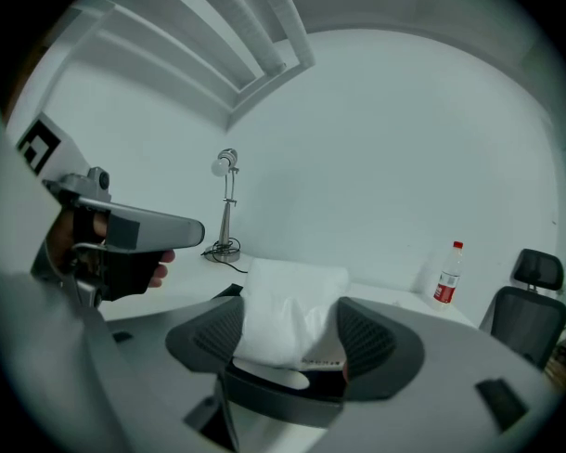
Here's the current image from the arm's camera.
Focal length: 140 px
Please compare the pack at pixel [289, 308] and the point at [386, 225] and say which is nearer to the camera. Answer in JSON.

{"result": "pack at pixel [289, 308]"}

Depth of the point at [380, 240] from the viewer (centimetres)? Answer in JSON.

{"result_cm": 45.1}

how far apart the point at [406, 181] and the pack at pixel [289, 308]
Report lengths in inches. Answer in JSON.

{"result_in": 23.5}

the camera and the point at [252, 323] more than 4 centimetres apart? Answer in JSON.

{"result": true}

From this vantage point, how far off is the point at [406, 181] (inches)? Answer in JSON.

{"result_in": 15.9}

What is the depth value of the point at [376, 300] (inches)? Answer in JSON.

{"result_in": 14.3}

